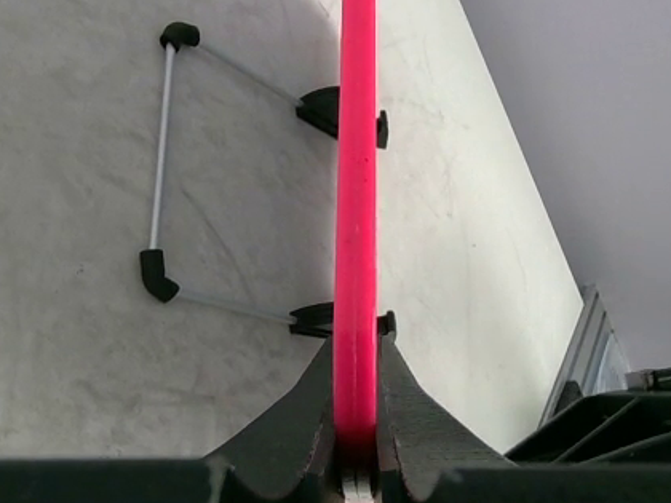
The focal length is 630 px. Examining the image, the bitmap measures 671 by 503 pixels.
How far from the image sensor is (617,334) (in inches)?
32.89

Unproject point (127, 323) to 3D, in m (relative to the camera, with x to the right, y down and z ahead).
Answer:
(-0.093, 0.032, 0.283)

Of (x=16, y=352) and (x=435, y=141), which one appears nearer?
(x=16, y=352)

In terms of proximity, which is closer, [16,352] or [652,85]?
[16,352]

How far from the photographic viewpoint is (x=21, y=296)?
0.251m

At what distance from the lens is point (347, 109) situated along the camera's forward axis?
0.111 metres

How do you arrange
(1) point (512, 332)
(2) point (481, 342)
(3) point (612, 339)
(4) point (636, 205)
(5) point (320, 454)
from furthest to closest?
(3) point (612, 339) → (4) point (636, 205) → (1) point (512, 332) → (2) point (481, 342) → (5) point (320, 454)

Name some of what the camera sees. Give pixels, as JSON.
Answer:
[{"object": "wire stand", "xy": [163, 157]}]

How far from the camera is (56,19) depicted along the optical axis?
30.0 cm

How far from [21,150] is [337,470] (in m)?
0.231

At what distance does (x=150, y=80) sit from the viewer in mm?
333

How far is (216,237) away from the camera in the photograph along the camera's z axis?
33.9 cm

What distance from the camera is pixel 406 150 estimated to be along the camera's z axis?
532 millimetres

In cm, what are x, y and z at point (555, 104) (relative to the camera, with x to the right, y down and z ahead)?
(26.7, -17.8, 75.2)

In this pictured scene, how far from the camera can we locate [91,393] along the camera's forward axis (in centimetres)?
26.2

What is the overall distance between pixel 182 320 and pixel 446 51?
0.458 metres

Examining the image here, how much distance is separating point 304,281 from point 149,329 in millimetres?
116

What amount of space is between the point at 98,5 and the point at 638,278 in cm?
71.2
